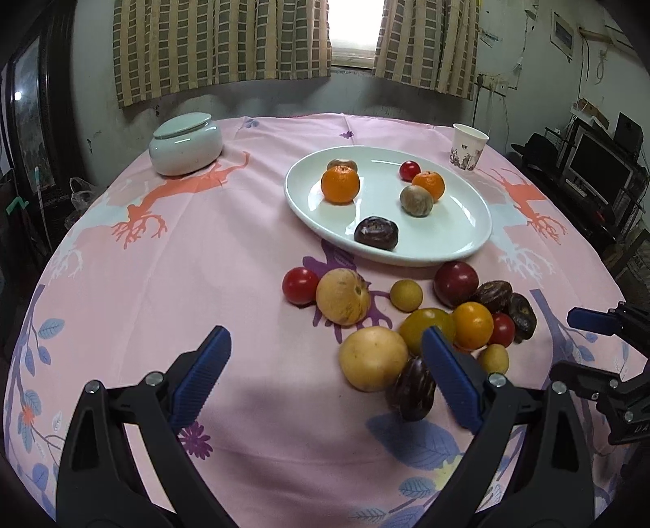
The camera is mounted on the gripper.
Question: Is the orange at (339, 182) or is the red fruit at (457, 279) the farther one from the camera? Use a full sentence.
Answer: Checking the orange at (339, 182) against the red fruit at (457, 279), the farther from the camera turns out to be the orange.

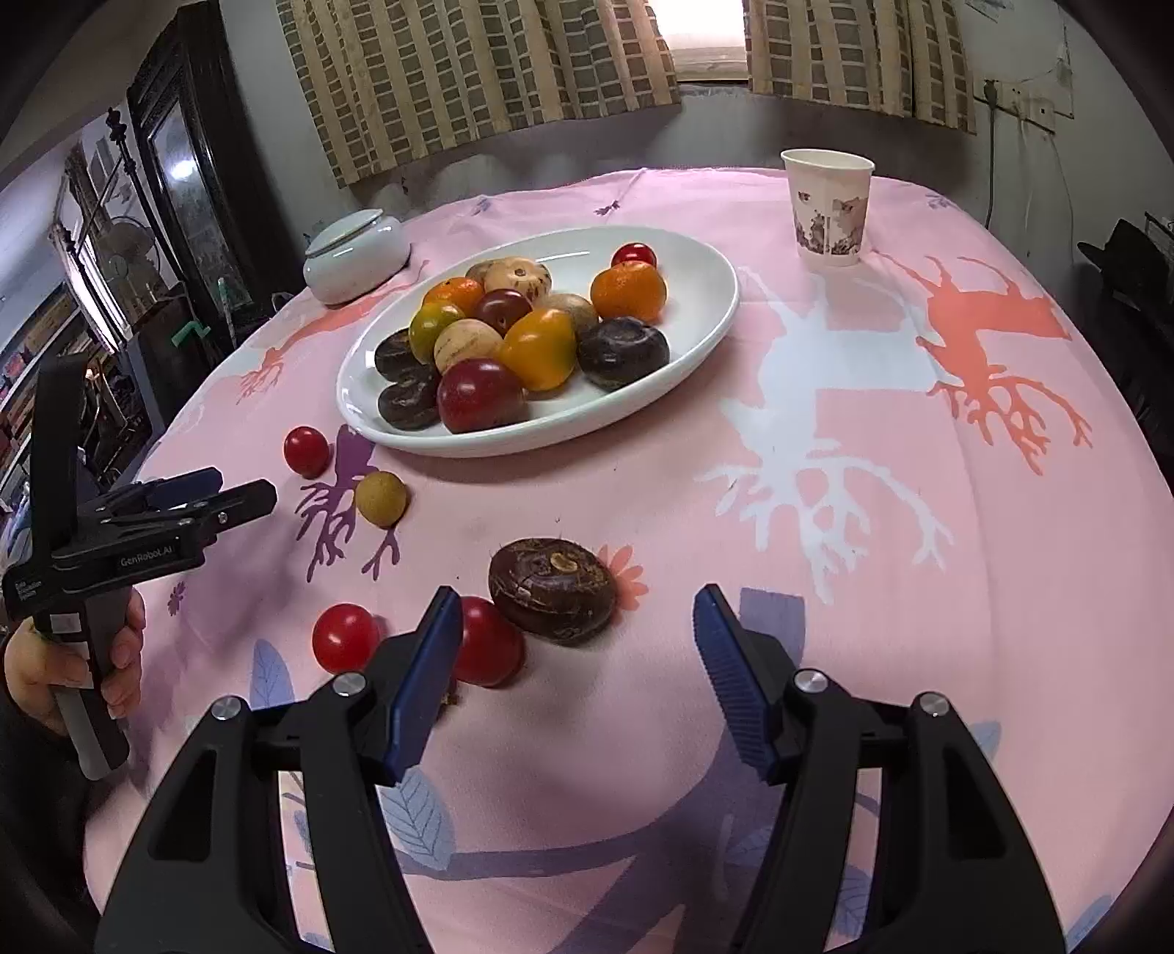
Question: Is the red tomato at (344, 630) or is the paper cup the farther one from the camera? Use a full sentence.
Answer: Checking the red tomato at (344, 630) against the paper cup, the farther from the camera turns out to be the paper cup.

